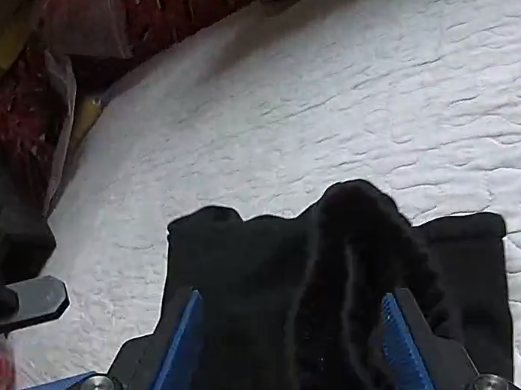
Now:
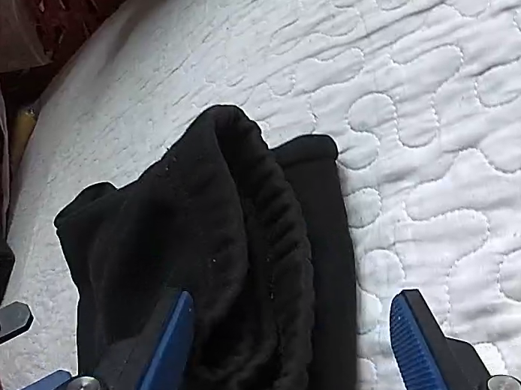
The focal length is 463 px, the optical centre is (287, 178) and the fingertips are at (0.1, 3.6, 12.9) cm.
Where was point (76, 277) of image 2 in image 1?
[168, 293]
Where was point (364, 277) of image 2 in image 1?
out of view
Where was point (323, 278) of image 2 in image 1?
[478, 342]
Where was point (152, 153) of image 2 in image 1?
[283, 185]
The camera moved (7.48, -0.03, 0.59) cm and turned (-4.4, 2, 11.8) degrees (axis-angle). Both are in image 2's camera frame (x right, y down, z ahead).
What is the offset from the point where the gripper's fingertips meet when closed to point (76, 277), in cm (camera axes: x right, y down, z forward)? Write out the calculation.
In image 1: (168, 293)
Lens distortion: too large to triangulate
Depth ≈ 25.6 cm
Right of the camera ≈ -12.8 cm
Down from the camera ≈ 6.0 cm
Offset = (right, down, depth) - fingertips = (-12.8, 6.0, 25.6) - (0.1, 3.6, 12.9) = (-12.9, 2.4, 12.7) cm
Between the fingers? no
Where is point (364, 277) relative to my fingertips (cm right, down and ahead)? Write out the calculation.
In image 1: out of view, so can't triangulate
Depth ≈ 16.1 cm
Right of the camera ≈ 2.8 cm
Down from the camera ≈ 3.6 cm
Offset = (right, down, depth) - fingertips = (2.8, 3.6, 16.1) - (0.1, 3.6, 12.9) = (2.7, 0.0, 3.2) cm
Between the fingers? no
